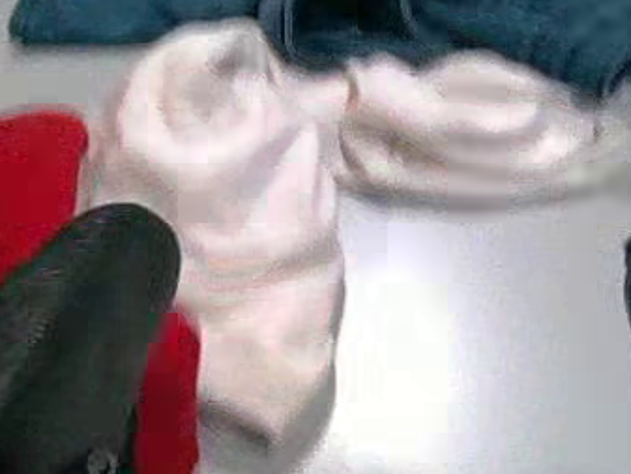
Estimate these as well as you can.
If you measured from the camera, would point (558, 32) or point (498, 467) be closer? Reply in plain English. It looks like point (498, 467) is nearer.
Camera-to-point (246, 40) range? Reply in plain English. Its depth is about 29.2 cm.
For this image, determine the depth of point (311, 96). Reply in plain English. 27.9 cm or so.
How far does the camera sit from point (173, 186)? Reply in plain English. It's roughly 23.8 cm from the lens.
Depth estimate for point (568, 51), please. Reply in plain English. I'd estimate 26.9 cm.
